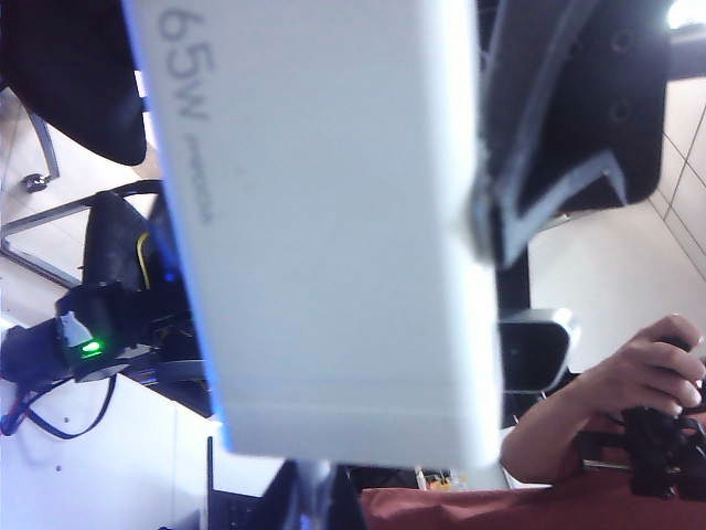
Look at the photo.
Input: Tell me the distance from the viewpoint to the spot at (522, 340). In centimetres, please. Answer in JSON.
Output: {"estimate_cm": 15.9}
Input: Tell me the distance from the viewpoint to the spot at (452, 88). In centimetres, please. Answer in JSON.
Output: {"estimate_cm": 6.2}
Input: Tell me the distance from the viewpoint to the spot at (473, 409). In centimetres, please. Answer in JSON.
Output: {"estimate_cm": 7.2}
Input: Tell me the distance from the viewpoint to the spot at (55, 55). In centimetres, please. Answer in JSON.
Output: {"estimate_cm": 114.7}
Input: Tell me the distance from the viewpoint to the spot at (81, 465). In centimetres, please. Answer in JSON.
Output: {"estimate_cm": 50.5}
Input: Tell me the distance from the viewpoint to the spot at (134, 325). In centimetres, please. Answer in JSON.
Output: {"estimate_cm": 44.5}
